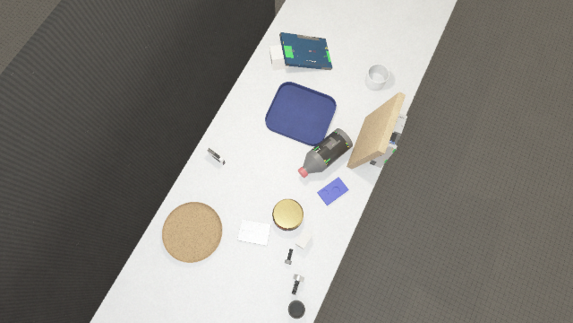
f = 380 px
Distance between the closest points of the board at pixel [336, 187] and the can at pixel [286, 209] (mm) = 63
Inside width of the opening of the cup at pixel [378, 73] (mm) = 61
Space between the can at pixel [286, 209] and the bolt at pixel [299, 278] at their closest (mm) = 112
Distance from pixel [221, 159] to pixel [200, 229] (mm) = 201
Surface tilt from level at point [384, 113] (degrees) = 76
